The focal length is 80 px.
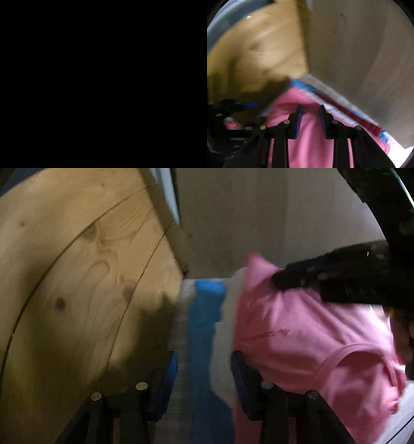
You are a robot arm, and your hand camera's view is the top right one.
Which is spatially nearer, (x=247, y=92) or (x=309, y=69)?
(x=247, y=92)

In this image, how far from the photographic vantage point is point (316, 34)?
0.661 ft

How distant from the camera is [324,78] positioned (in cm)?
27.4

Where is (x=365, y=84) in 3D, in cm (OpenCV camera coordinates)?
(14.0, -0.7, 16.6)

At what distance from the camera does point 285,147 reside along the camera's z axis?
5.1cm

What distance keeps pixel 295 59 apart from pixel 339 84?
16.7 centimetres

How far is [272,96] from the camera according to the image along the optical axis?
259 mm

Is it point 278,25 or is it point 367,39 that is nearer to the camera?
point 367,39

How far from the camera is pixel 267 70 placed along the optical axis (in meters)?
0.211

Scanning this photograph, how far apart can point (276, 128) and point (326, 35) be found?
22.8cm

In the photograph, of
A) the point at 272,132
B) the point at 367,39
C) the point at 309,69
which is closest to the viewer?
the point at 272,132

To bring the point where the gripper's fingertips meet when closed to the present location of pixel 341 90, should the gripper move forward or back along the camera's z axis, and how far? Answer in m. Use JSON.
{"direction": "forward", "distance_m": 0.112}

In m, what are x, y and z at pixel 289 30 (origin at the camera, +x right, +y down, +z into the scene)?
(-0.067, -0.179, 0.201)

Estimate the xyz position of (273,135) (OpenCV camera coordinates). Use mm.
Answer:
(-41, 54, 69)

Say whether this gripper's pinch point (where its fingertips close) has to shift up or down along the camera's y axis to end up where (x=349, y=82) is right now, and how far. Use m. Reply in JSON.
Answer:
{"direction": "up", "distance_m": 0.050}

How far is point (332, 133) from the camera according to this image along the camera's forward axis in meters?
0.074

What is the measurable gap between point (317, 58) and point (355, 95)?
0.550 ft

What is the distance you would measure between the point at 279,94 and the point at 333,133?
245 mm

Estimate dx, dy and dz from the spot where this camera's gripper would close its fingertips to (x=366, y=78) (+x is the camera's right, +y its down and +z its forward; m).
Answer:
(0.134, -0.058, 0.030)

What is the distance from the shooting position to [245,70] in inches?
6.56

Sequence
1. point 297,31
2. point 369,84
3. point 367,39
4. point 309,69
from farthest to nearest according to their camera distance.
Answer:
point 309,69 → point 297,31 → point 369,84 → point 367,39

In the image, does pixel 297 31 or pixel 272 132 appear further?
pixel 297 31

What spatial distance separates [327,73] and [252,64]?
0.767 feet

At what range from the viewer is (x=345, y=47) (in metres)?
0.161

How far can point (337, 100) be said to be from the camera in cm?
25.1

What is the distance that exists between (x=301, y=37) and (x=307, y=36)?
0.021 metres

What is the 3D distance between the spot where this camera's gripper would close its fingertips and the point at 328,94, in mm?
155
